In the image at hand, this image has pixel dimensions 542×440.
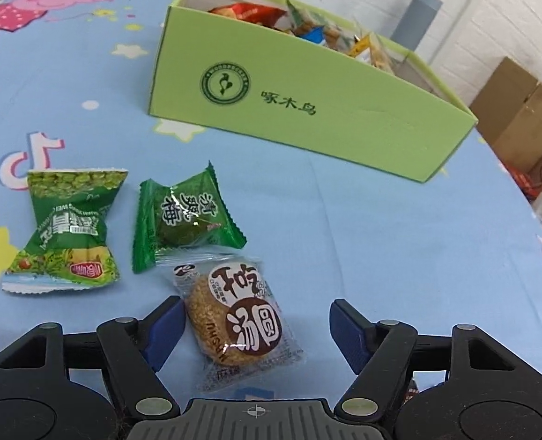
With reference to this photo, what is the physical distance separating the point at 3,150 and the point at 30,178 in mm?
53

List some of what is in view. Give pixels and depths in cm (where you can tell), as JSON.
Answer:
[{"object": "round table", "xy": [347, 221], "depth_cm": 25.7}, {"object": "brown cardboard box", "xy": [520, 116], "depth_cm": 72.1}, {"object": "clear-wrapped round sesame cake", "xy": [236, 326]}, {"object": "green cardboard box", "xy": [302, 101], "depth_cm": 25.8}]

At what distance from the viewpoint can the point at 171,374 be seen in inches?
5.63

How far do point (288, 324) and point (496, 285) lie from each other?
9.32 inches

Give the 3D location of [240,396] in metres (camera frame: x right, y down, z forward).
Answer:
(-0.014, 0.082, 0.148)

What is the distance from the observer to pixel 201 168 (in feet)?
0.77

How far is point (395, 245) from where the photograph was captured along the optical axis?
26.2 centimetres

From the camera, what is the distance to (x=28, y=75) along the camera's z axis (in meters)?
0.23

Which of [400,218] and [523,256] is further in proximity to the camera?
[523,256]

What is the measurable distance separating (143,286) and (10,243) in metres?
0.08

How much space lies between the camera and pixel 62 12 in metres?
0.33

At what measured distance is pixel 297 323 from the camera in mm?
185

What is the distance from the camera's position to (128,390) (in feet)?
0.21

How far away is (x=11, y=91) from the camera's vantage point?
8.45 inches

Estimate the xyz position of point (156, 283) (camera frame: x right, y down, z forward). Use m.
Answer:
(-0.058, 0.032, 0.169)

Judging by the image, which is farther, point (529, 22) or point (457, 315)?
point (529, 22)

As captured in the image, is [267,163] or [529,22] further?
[529,22]

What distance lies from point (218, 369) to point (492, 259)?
0.31m
